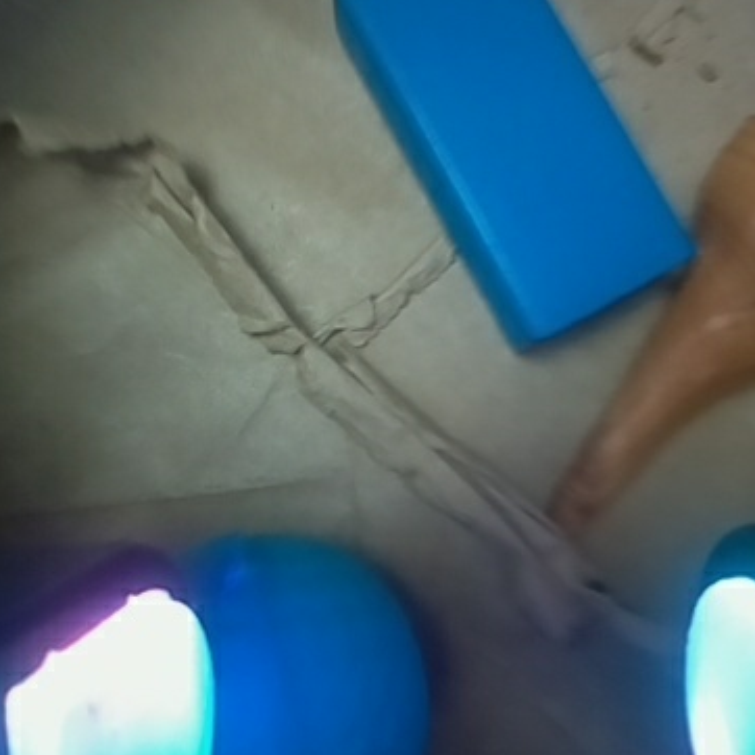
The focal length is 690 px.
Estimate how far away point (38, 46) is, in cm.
10.7
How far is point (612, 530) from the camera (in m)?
0.109
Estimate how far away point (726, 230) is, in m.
0.098
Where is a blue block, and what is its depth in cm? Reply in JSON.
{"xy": [559, 217], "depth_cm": 10.0}
